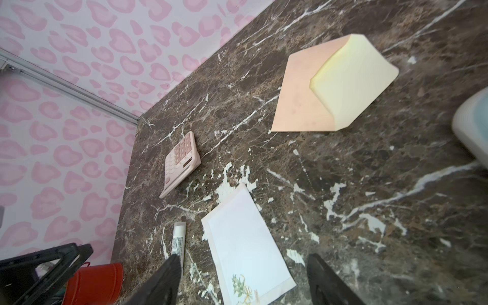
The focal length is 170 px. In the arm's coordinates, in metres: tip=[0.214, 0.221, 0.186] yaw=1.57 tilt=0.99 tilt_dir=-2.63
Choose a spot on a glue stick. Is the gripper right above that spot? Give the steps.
Glue stick: at (180, 226)
Going straight down, the gripper lands at: (320, 232)
Gap right in the image ~ -0.275 m
Gap up in the image ~ 0.005 m
Image right, in the arm's axes = (cos(yaw), sin(yaw)) = (cos(1.57), sin(1.57)) = (0.001, 1.000)
Image up, in the arm's axes = (-sin(yaw), cos(yaw)) = (-1.000, 0.001)
Move = gap right * image right + gap up * image up = -0.275 * (0.001, 1.000) + 0.005 * (-1.000, 0.001) = (-0.005, -0.275) m
New position = tip + move = (0.214, 0.221) + (-0.005, -0.275) = (0.209, -0.054) m
Distance to move = sqrt((-0.005)**2 + (-0.275)**2) = 0.275 m
Lined up (within 0.02 m)? 0.275 >= 0.02, so no
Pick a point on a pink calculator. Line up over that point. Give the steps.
Pink calculator: at (182, 161)
Going straight down, the gripper lands at: (320, 232)
Gap right in the image ~ -0.296 m
Gap up in the image ~ 0.144 m
Image right, in the arm's axes = (cos(yaw), sin(yaw)) = (cos(1.57), sin(1.57)) = (0.001, 1.000)
Image up, in the arm's axes = (-sin(yaw), cos(yaw)) = (-1.000, 0.001)
Move = gap right * image right + gap up * image up = -0.296 * (0.001, 1.000) + 0.144 * (-1.000, 0.001) = (-0.144, -0.296) m
New position = tip + move = (0.214, 0.221) + (-0.144, -0.296) = (0.070, -0.075) m
Distance to move = sqrt((-0.144)**2 + (-0.296)**2) = 0.329 m
Lined up already (within 0.02 m)? 0.329 >= 0.02, so no
